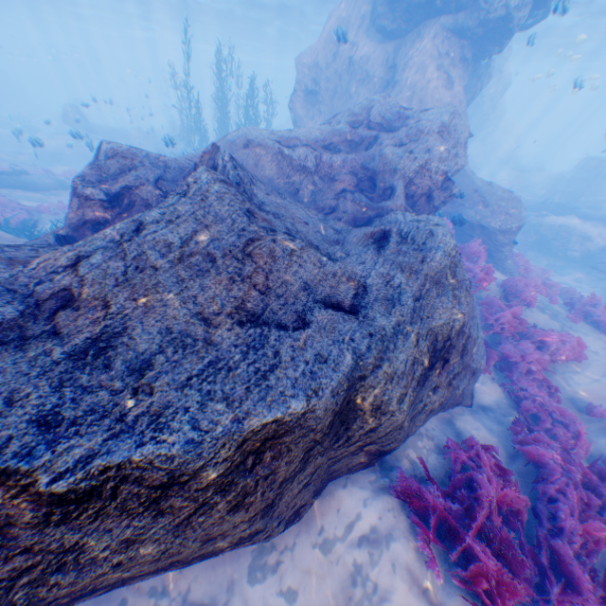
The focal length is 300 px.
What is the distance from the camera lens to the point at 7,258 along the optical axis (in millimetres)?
3400

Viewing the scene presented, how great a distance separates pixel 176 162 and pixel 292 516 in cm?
742

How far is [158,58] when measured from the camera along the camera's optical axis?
7656cm

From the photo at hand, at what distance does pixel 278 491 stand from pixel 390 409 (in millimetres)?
1450

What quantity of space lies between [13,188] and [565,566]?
23.5 meters

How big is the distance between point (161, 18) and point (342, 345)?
5144 centimetres

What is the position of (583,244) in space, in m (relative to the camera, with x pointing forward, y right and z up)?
(18.06, 16.74, 3.47)

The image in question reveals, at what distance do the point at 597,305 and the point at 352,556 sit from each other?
11.9 m

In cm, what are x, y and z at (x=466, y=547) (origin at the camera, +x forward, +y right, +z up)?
(367, 198, -297)

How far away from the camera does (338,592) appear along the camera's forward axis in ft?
11.5

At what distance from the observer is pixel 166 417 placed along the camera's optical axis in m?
2.29

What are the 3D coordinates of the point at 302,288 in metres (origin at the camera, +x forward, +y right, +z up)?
(3.79, -0.01, 0.18)

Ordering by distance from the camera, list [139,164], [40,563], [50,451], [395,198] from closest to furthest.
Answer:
[50,451] → [40,563] → [139,164] → [395,198]

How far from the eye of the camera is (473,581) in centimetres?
343

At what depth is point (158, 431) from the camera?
2.19 m

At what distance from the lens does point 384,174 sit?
8422 mm

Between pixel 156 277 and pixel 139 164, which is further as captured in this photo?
pixel 139 164

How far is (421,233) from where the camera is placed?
475 cm

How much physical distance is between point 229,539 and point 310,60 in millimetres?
20833

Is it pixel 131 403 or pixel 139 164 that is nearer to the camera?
pixel 131 403

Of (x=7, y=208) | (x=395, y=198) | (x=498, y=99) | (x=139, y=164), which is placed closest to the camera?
(x=139, y=164)

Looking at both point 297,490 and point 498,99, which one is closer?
point 297,490

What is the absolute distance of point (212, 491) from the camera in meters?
2.46
